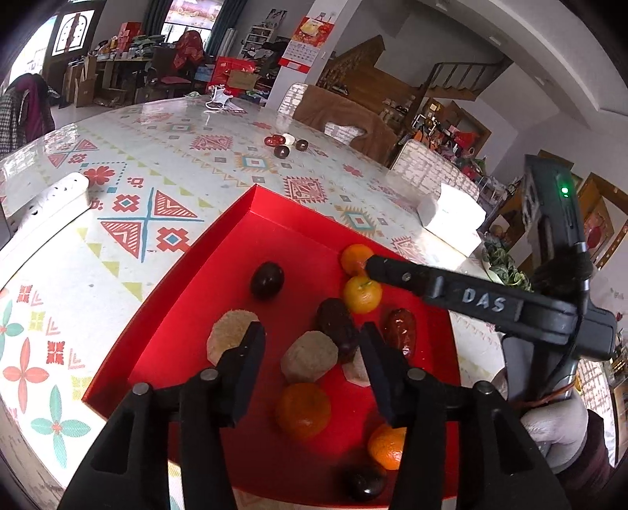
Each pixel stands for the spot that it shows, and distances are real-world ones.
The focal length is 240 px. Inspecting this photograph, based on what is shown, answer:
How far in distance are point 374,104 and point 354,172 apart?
3.549 metres

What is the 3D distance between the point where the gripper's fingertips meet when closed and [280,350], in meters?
0.047

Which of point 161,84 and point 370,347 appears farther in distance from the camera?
point 161,84

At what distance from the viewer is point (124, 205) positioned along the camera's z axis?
7.34 inches

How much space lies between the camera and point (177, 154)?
11.26 inches

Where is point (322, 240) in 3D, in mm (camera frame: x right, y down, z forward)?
(10, -26, 259)

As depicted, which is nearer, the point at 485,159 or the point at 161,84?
the point at 161,84

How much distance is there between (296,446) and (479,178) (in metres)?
4.408

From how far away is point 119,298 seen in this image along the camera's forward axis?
132mm

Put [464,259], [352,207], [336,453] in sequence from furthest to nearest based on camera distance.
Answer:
[464,259] > [352,207] > [336,453]

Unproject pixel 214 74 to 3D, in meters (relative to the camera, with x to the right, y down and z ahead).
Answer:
(-1.082, -2.077, 1.859)

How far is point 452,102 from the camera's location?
3.151m

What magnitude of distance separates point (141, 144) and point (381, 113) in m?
3.536

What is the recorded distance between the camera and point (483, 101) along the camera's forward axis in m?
2.955

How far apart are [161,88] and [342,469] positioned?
139.67 inches

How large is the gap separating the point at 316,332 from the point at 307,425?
0.058 m

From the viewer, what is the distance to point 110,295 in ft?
0.425

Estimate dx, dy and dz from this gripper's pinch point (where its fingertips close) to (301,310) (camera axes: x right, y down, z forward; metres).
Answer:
(-0.010, 0.002, 0.064)

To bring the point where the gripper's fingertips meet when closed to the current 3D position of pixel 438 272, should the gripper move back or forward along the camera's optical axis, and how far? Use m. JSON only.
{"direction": "back", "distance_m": 0.024}

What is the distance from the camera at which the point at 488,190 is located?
10.170ft

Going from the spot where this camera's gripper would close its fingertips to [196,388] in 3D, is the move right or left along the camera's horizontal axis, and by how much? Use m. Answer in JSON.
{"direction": "left", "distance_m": 0.038}

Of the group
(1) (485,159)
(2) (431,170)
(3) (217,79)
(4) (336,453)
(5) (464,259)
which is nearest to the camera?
(4) (336,453)

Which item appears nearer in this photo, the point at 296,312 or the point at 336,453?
the point at 336,453

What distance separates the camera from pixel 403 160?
848 millimetres

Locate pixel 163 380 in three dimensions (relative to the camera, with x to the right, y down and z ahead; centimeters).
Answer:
(-9.0, 6.9, 11.2)

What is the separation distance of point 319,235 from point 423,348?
0.532 feet

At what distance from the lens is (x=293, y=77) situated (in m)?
1.964
